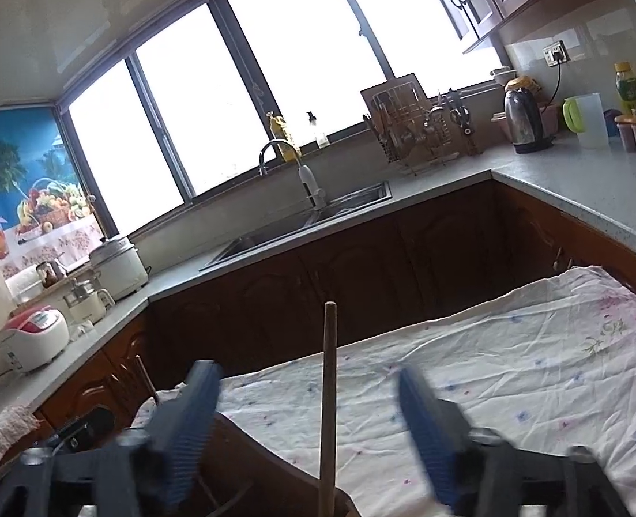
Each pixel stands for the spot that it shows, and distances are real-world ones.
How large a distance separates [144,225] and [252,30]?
135.0 centimetres

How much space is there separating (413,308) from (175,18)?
203.9cm

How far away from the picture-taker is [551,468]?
0.062 metres

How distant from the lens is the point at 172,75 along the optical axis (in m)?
1.799

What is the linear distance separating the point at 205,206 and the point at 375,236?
111.9cm

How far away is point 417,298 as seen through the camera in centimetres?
123.9

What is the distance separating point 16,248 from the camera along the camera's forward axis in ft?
4.557

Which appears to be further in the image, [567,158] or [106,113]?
[106,113]

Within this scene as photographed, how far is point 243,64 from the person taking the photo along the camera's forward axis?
5.634 feet

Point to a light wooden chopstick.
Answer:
(327, 415)

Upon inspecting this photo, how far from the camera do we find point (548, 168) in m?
0.789

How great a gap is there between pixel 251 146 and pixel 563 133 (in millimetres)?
1559

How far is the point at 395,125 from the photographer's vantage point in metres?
1.388

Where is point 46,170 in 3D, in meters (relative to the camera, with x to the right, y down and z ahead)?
(-1.703, -0.584, 1.710)

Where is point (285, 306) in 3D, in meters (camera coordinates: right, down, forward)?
(-0.120, 0.181, 1.318)

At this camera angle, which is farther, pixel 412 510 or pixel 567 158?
pixel 567 158

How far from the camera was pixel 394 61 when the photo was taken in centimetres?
162.0

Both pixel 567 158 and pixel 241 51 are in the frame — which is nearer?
pixel 567 158
